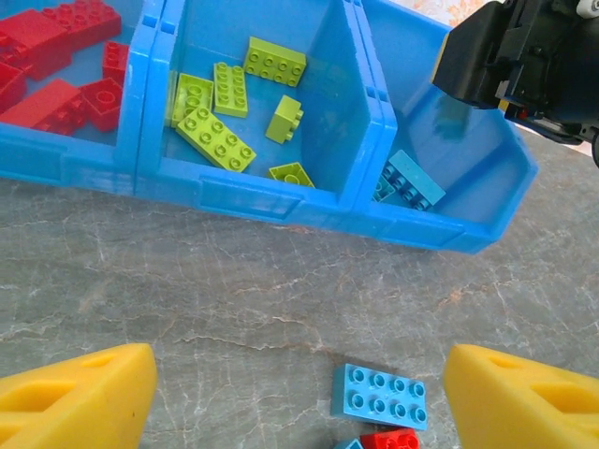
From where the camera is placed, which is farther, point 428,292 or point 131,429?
point 428,292

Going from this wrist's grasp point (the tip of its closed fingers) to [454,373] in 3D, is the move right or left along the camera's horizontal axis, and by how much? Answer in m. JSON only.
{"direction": "right", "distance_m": 0.038}

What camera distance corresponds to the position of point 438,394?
287 millimetres

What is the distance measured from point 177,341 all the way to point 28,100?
192mm

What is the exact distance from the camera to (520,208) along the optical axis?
47.5 cm

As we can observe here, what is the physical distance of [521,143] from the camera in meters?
0.316

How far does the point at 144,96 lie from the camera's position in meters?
0.210

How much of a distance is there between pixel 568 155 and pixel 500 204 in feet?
1.405

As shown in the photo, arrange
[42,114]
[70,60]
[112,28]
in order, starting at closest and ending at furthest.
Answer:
[42,114] → [70,60] → [112,28]

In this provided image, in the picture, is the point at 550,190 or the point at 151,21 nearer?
the point at 151,21

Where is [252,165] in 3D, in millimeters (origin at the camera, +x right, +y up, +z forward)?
(-39, 55, 337)

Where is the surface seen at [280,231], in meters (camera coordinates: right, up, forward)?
(-0.012, -0.005, 0.313)

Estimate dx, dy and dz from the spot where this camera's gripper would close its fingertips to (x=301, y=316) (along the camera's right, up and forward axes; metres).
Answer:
(0.004, -0.034, 0.185)

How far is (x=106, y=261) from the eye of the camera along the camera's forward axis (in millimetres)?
246

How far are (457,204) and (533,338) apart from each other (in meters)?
0.151

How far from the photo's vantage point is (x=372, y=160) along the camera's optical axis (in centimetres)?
26.3

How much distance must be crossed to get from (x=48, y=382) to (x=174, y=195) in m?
0.192

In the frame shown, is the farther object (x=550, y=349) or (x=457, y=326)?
(x=550, y=349)

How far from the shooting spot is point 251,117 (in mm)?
369

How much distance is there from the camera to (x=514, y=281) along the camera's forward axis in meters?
0.393

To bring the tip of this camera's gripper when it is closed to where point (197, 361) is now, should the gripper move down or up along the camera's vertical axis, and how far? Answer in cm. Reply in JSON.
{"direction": "down", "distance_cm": 5.3}

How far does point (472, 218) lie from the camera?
34.7 centimetres

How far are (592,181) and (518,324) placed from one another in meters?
0.404

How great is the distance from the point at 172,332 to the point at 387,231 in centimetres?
18.3

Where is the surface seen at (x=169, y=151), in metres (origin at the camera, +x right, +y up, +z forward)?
(-0.104, 0.062, 0.307)

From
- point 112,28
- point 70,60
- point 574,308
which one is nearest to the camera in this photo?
point 70,60

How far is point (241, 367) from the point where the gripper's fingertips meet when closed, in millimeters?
165
